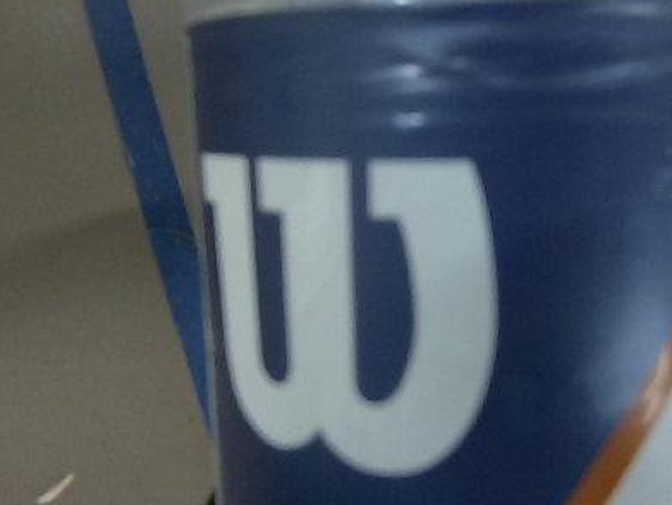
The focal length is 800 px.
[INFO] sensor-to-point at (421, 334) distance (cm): 7.3
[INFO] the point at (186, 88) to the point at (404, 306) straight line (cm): 13.0
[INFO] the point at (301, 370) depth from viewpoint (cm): 8.0
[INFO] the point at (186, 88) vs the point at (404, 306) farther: point at (186, 88)
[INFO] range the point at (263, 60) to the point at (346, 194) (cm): 1.6
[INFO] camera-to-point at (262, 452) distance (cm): 8.6
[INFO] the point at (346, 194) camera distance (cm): 7.4
